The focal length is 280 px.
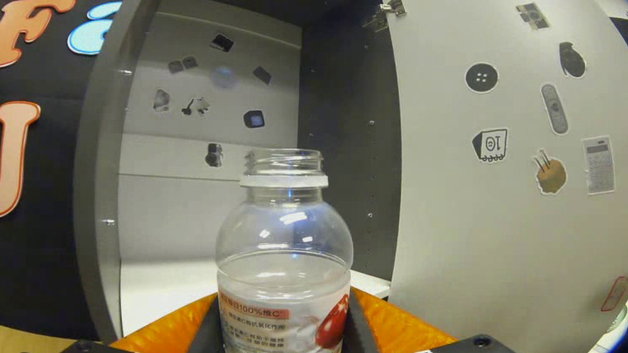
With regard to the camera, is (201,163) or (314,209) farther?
(201,163)

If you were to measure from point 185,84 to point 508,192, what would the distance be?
0.510 m

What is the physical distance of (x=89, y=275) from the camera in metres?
0.107

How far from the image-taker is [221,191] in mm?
446

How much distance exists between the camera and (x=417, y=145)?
32.6 cm

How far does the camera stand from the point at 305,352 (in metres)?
0.094

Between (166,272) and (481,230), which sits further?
(166,272)

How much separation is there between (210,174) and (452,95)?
39.2cm

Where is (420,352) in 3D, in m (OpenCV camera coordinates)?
(0.040, 0.069, 0.069)

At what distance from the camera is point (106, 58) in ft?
0.376

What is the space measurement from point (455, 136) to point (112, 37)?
341 millimetres

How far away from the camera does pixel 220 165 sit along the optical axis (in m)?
0.444

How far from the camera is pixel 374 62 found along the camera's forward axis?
0.394m

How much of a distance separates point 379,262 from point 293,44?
54.8cm

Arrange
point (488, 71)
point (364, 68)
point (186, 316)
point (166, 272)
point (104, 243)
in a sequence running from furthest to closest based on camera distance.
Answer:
point (364, 68), point (166, 272), point (488, 71), point (104, 243), point (186, 316)

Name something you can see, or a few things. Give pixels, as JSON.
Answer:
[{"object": "clear glossy plastic bottle", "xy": [284, 260]}]

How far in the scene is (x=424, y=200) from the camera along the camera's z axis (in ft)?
1.022

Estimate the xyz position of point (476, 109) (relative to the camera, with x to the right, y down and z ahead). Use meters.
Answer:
(0.188, -0.084, 0.260)
